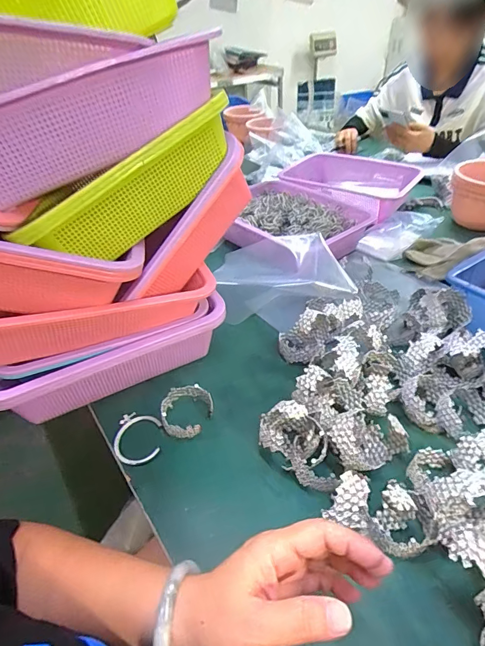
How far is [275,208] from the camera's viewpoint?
751mm

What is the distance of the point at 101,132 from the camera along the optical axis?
334 millimetres

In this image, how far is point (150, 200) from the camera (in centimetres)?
39.6

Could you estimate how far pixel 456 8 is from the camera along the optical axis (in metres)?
1.157

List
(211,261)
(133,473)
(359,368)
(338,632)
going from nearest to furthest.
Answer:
(338,632) < (133,473) < (359,368) < (211,261)

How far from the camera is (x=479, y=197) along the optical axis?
771 millimetres

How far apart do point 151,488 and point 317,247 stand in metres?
0.443

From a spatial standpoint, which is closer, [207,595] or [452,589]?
[207,595]

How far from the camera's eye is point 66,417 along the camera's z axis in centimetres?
135.6

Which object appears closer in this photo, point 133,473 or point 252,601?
point 252,601

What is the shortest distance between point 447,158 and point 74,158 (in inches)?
35.82

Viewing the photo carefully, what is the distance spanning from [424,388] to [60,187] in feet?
1.484

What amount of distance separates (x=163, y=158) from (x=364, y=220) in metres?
0.470

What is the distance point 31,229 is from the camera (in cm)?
33.8

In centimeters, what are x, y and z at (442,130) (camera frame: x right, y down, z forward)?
(62.7, -60.4, 119.8)

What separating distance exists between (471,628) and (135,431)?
36.4 centimetres

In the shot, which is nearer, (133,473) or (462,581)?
(462,581)

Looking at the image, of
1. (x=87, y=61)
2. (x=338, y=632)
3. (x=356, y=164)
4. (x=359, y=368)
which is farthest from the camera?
(x=356, y=164)

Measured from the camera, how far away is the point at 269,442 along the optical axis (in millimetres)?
402

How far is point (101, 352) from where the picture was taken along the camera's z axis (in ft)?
1.450

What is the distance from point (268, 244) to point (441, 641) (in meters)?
0.554

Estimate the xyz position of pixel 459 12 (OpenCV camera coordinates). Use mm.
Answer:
(664, -950, 1168)

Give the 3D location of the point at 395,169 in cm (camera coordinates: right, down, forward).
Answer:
(41.3, -41.7, 103.5)
